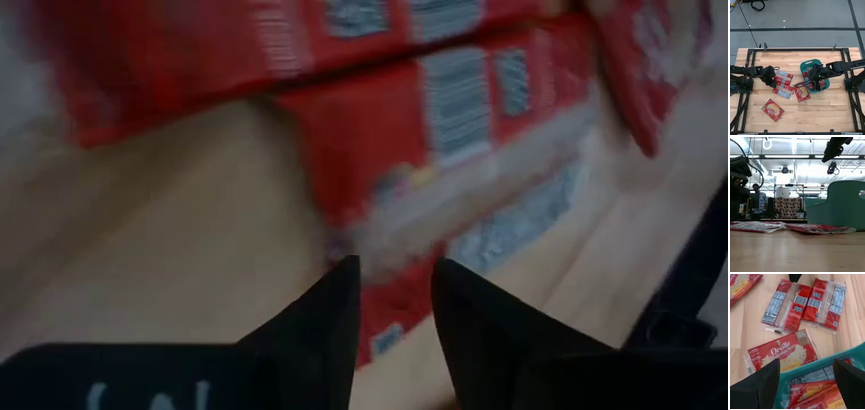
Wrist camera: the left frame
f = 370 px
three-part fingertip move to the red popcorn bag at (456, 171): right: 2.1 centimeters / up: 2.4 centimeters / forward: 2.7 centimeters
